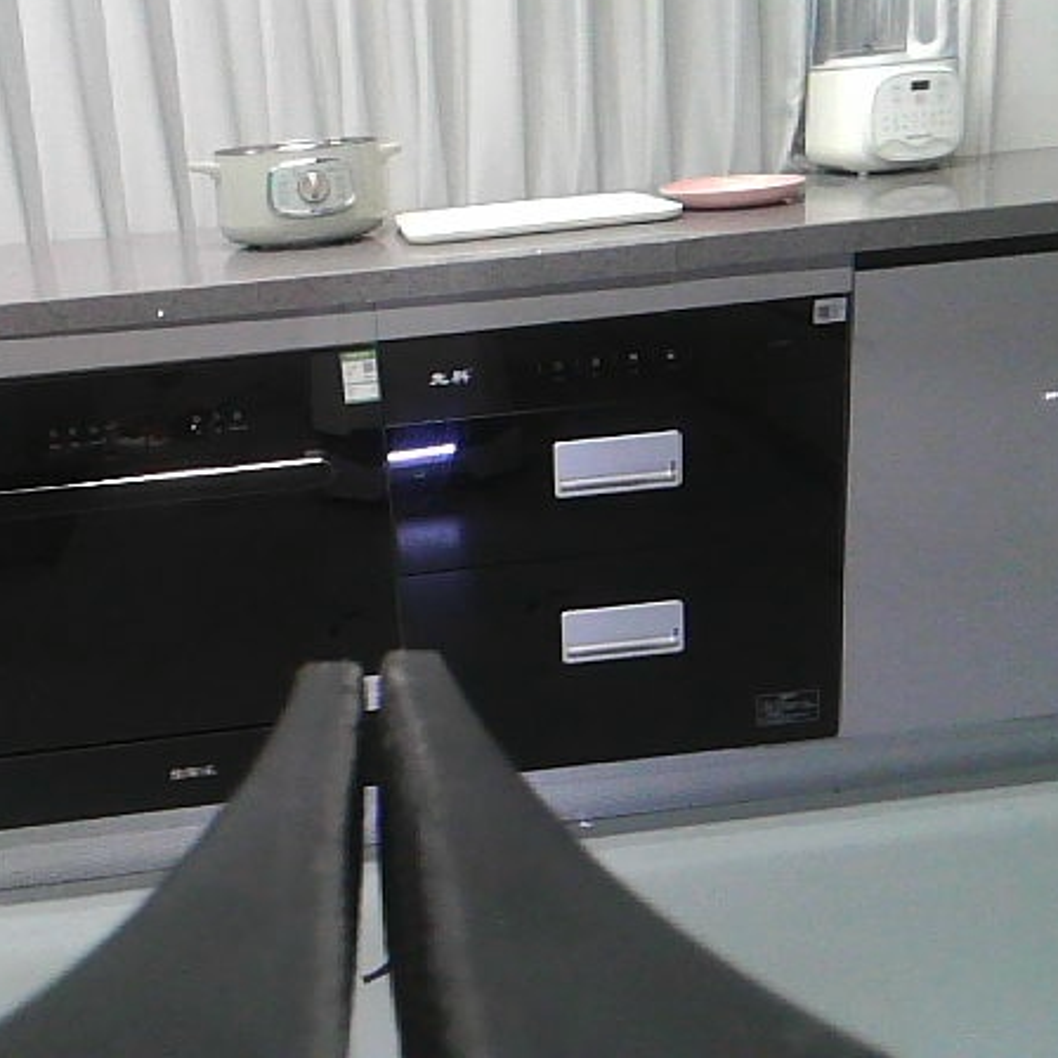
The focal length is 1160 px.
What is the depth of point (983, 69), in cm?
197.5
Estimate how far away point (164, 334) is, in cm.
140.1
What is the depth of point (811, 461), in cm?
150.9
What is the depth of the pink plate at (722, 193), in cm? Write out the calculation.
Real size ≈ 17.6 cm
Edges: (667, 196), (801, 189)
Apparent size = √((801 - 667)² + (196 - 189)²) = 134 px
Distance = focal length × real size / apparent size = 1160 × 17.6 / 134 = 152.4 cm
